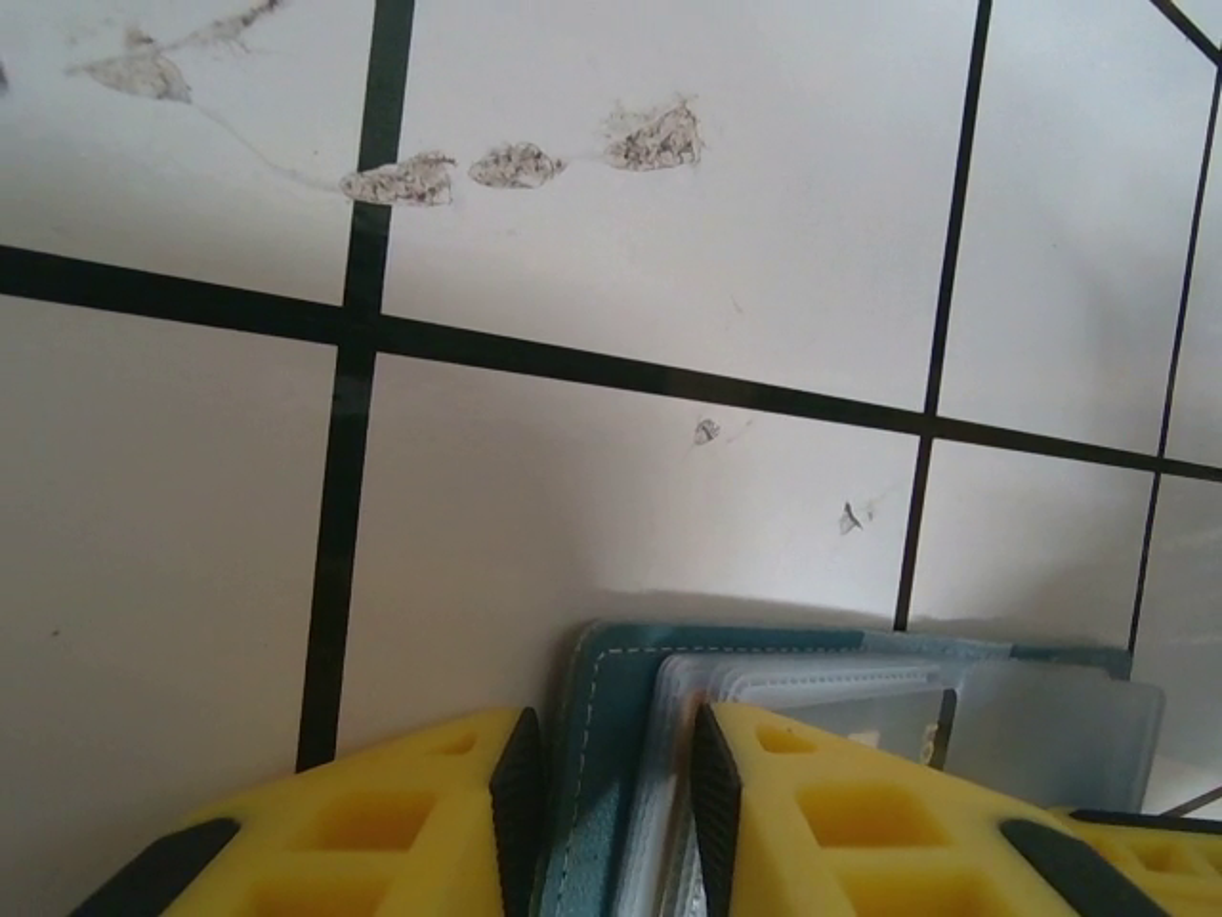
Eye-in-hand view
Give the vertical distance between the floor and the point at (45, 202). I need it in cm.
0cm
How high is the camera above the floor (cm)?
8cm
